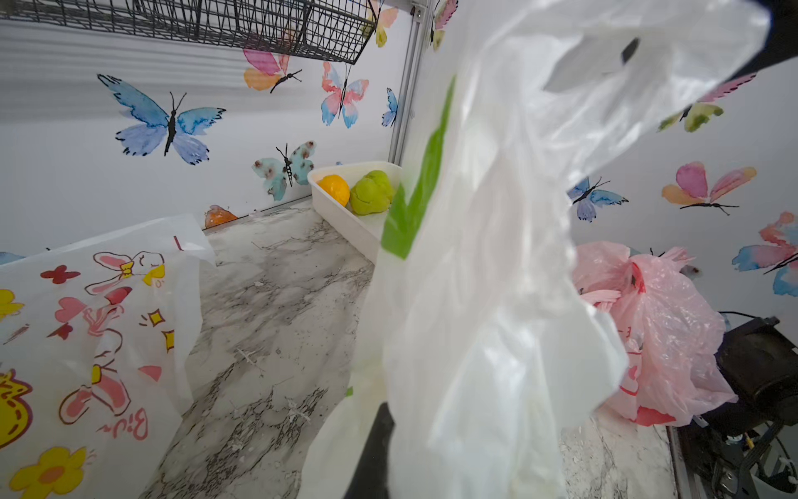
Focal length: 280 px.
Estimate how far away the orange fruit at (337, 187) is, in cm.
53.5
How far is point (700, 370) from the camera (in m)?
0.329
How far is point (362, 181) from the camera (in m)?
0.586
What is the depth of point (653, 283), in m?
0.343
